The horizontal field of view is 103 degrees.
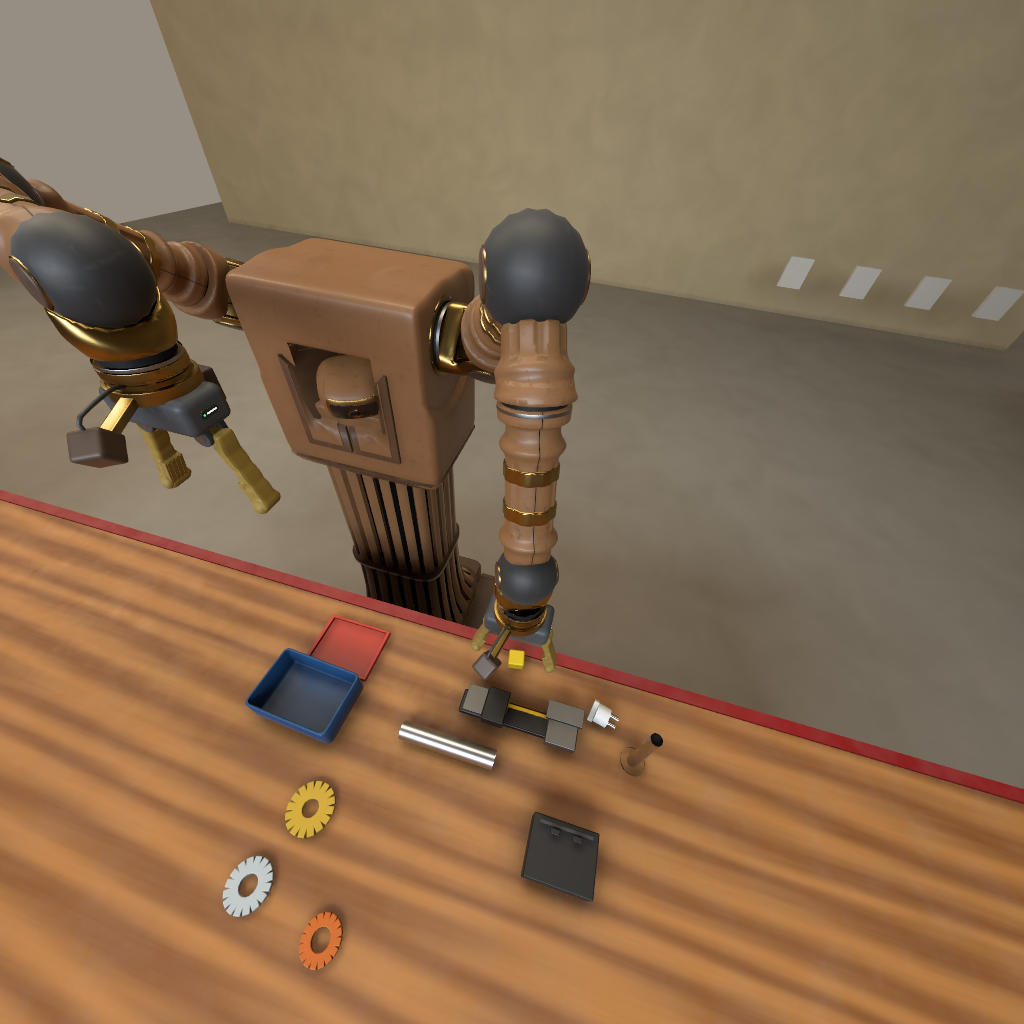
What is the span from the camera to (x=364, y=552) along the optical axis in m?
1.07

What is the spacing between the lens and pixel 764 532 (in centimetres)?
209.5

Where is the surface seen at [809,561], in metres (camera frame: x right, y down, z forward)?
(1.456, 0.242, 1.980)

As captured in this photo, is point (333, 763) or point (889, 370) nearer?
point (333, 763)

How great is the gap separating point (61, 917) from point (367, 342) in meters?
0.77

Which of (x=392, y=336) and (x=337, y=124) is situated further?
(x=337, y=124)

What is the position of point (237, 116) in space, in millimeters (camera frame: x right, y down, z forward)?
(-3084, -4443, 4544)

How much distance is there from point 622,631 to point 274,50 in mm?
6348

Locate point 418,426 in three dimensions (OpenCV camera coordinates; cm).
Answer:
(-15.9, -14.6, 68.9)

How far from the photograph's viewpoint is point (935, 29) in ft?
9.84

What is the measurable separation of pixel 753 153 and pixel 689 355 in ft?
6.59

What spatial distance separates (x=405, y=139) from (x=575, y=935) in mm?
5973

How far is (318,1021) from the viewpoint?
16.16 inches

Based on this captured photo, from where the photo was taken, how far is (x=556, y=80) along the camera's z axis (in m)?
3.69

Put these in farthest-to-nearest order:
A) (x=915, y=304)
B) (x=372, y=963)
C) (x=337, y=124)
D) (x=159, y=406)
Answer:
(x=337, y=124)
(x=915, y=304)
(x=372, y=963)
(x=159, y=406)

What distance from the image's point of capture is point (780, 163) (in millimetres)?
3678

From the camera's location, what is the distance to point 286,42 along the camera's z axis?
4.01 meters

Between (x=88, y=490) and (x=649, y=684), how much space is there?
2.65 m

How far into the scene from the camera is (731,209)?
3.98 meters

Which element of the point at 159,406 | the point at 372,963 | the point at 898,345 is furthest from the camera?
the point at 898,345

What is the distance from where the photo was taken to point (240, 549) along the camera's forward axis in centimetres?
178.6

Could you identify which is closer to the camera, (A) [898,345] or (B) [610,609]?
(B) [610,609]

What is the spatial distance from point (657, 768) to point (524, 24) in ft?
17.91
